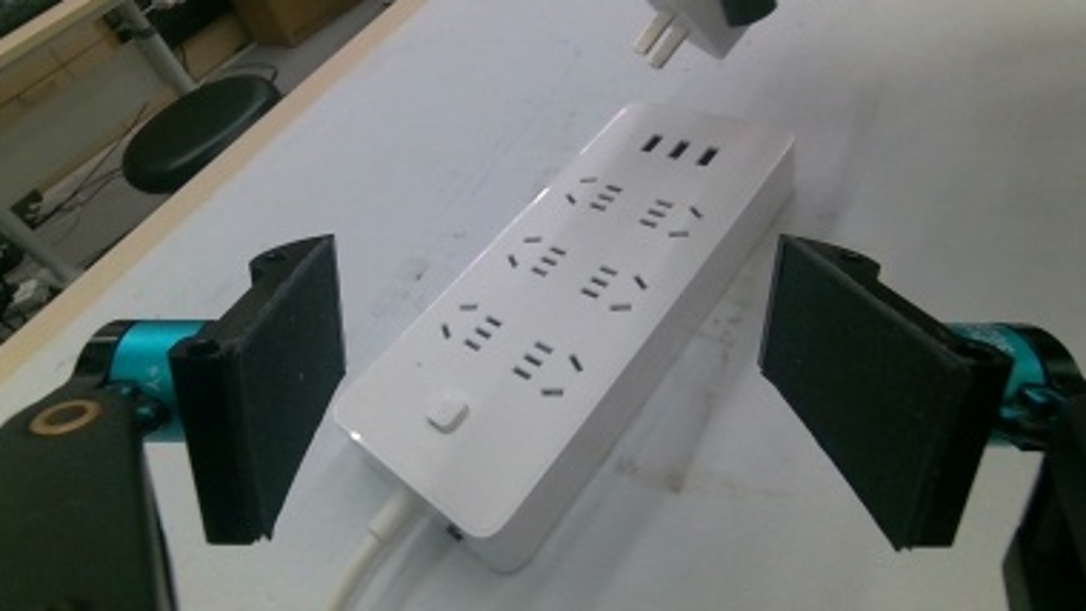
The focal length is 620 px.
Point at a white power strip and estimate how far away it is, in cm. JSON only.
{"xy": [490, 406], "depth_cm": 21.5}
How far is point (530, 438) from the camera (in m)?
0.203
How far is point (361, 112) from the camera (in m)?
0.458
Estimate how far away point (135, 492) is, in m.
0.054
